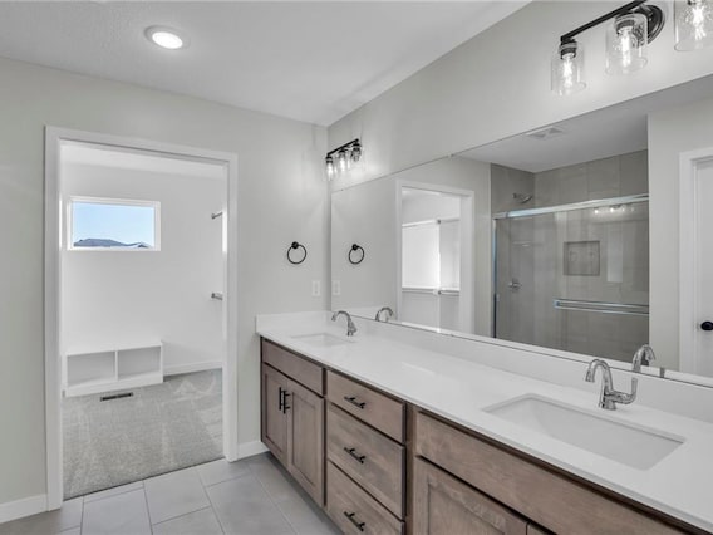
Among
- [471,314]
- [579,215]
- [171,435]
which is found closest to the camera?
[579,215]

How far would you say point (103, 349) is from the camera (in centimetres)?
402

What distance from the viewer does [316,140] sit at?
304 centimetres

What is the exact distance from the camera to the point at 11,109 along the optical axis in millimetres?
2078

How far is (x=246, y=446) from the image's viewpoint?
273cm

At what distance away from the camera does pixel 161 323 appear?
14.8 ft

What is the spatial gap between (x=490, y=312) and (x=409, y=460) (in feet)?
2.54

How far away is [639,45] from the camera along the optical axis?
129 centimetres

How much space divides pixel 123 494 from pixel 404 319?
1910mm

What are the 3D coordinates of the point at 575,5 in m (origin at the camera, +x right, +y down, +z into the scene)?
(0.82, -0.98, 1.49)

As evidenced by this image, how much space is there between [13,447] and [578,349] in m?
2.80

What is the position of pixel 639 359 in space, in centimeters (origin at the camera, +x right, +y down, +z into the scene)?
(94, 31, 132)

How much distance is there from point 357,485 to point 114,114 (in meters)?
2.42

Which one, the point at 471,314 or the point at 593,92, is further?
the point at 471,314

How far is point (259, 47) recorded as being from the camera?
78.5 inches

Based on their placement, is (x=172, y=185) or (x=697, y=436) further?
(x=172, y=185)

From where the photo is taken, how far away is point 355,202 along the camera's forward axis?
279 cm

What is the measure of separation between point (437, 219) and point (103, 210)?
155 inches

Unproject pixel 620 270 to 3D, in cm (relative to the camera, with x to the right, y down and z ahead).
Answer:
(93, 1, 140)

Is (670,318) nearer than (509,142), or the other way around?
(670,318)

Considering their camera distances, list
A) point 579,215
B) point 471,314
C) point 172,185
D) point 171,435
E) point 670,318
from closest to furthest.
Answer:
point 670,318
point 579,215
point 471,314
point 171,435
point 172,185

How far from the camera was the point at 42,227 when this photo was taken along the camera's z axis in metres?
2.15

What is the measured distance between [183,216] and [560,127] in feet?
13.9
